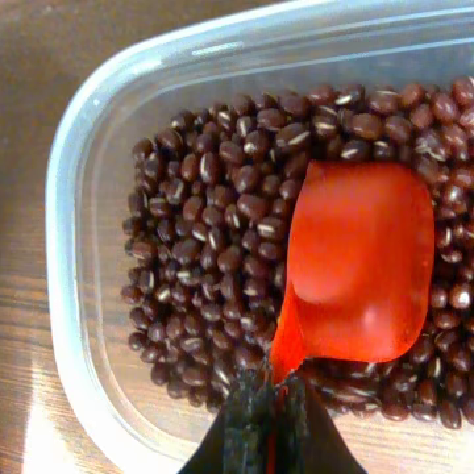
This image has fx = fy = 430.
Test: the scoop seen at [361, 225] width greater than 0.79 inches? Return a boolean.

True

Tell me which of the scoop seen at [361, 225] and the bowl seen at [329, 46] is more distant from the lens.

That would be the bowl.

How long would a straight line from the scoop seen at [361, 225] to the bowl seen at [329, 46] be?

The distance is about 8.5 centimeters.

